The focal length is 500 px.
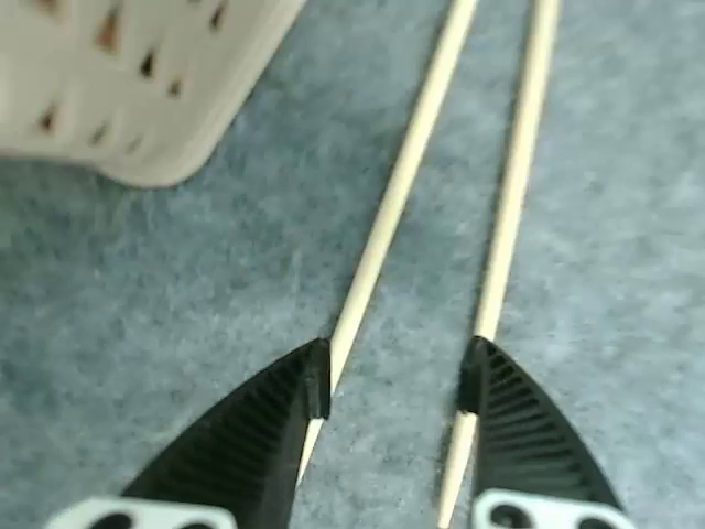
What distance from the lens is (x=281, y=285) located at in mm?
137

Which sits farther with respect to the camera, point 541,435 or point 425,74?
point 425,74

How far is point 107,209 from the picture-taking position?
132 mm

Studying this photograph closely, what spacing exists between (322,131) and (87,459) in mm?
110

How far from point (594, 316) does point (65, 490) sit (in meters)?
0.157

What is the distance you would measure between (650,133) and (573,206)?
30 millimetres

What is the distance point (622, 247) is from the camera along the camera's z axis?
145 millimetres

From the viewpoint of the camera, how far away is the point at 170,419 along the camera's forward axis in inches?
5.45

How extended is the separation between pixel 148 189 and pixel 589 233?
0.123m

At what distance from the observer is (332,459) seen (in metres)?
0.142

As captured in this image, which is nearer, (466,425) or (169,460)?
(169,460)

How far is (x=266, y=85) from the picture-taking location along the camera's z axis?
133 millimetres

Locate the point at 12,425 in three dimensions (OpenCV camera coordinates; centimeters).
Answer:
(-9.6, 4.4, 13.4)

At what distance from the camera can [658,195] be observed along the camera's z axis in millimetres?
144

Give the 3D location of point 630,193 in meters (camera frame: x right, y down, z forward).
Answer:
(0.076, -0.021, 0.144)

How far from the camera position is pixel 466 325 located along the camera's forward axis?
0.143 meters

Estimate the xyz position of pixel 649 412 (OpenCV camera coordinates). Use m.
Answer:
(0.084, 0.044, 0.148)

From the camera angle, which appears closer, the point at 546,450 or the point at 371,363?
the point at 546,450

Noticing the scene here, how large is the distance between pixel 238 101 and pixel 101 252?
0.177 ft

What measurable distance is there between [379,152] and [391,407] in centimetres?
7.2

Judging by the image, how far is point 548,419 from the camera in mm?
94
